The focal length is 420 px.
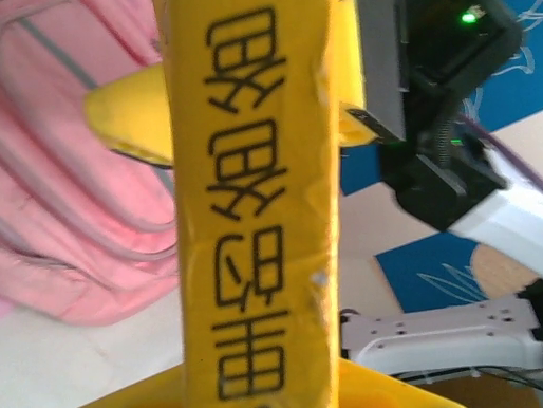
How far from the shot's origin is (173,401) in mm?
69

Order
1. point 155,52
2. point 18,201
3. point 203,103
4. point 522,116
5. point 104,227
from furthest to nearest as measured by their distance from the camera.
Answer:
point 522,116, point 155,52, point 104,227, point 18,201, point 203,103

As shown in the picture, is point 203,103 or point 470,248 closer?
point 203,103

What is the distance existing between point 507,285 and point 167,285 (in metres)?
0.59

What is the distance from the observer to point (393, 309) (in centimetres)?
80.2

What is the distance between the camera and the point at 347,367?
0.08 m

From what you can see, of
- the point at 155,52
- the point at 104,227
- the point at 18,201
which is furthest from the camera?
the point at 155,52

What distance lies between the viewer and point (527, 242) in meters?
0.32

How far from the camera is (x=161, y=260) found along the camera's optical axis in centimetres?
40.6

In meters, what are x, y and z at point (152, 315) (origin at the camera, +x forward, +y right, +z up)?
(0.449, -0.131, -0.123)

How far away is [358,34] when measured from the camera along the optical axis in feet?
0.45

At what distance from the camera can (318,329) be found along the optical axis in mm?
48

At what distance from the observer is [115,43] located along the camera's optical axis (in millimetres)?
402

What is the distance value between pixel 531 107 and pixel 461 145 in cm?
42.7

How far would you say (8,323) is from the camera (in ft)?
1.05

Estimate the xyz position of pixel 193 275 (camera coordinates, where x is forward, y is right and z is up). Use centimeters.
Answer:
(4.8, -0.9, -0.8)

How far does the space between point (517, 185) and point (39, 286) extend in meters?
0.37

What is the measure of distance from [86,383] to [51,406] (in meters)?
0.04

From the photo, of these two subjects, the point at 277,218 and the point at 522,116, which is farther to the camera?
the point at 522,116

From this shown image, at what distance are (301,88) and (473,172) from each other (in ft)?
0.89

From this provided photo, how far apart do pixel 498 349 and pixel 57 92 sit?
1.526 ft

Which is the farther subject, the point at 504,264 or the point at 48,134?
the point at 504,264

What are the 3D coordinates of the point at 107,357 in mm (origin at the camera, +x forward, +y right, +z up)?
(384, -156, -146)
